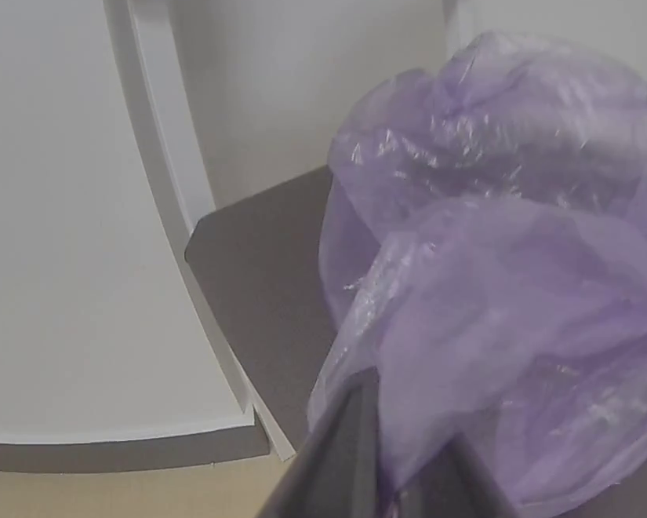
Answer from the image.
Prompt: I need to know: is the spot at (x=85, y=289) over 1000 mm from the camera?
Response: no

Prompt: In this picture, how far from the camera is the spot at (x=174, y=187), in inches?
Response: 12.7 in

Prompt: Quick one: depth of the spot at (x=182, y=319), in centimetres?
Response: 42.9 cm

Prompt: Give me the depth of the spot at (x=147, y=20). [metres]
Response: 0.248 m

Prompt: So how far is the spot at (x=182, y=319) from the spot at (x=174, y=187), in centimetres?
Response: 16.2 cm

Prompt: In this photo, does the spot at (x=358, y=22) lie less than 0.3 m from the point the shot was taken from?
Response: no

